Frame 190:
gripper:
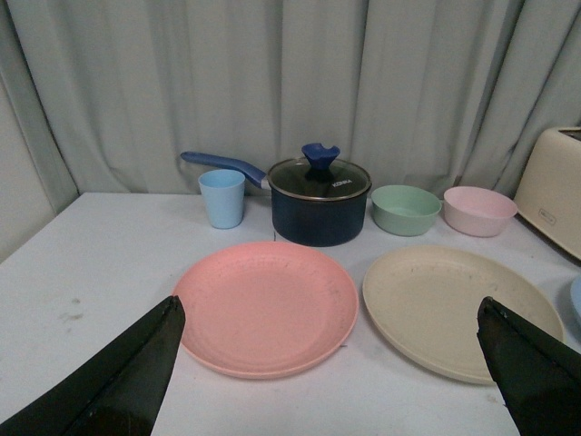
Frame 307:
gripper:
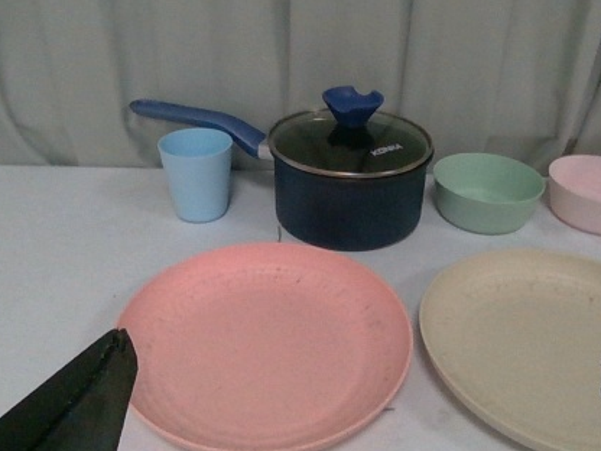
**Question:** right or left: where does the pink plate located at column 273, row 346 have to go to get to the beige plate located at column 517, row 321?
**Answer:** right

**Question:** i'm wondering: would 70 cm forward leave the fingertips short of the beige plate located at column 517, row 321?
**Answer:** no

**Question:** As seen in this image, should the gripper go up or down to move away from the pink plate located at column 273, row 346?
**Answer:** up

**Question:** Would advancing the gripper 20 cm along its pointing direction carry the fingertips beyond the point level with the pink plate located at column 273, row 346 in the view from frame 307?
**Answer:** no

